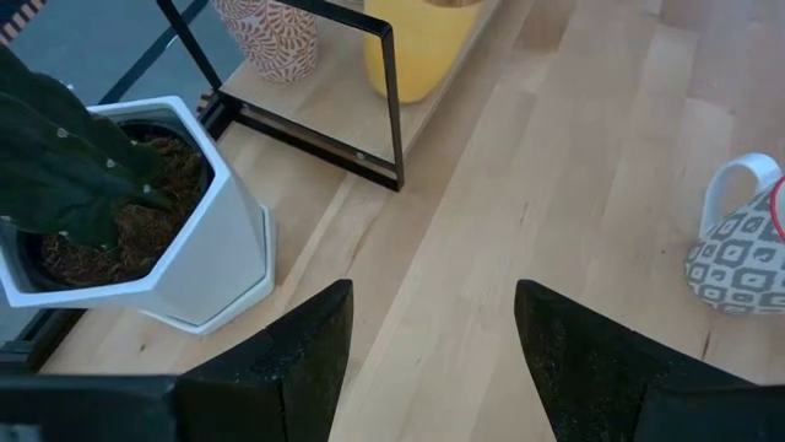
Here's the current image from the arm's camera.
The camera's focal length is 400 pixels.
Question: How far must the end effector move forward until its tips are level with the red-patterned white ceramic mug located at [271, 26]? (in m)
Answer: 0.263 metres

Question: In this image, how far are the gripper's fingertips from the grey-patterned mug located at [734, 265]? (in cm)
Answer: 27.9 centimetres

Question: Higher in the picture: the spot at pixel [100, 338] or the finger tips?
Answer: The finger tips

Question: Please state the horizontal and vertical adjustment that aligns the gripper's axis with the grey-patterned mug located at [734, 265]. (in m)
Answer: Right: 0.225 metres, then down: 0.065 metres

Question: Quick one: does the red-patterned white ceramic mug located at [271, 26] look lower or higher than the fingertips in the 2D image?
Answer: Higher

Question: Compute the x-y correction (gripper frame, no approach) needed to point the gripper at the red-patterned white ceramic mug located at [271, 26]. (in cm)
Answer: Left: 11.3 centimetres, then up: 9.8 centimetres

